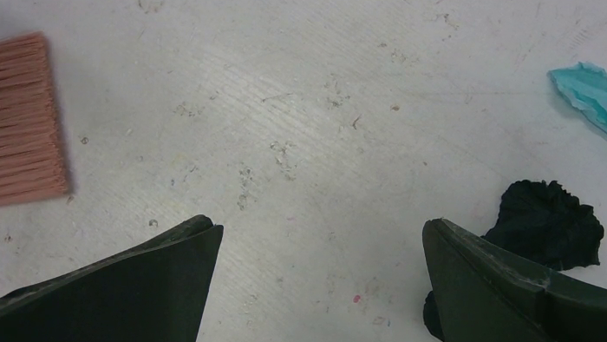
Are my fingertips within 52 cm of the brush at (14,170)? Yes or no?
Yes.
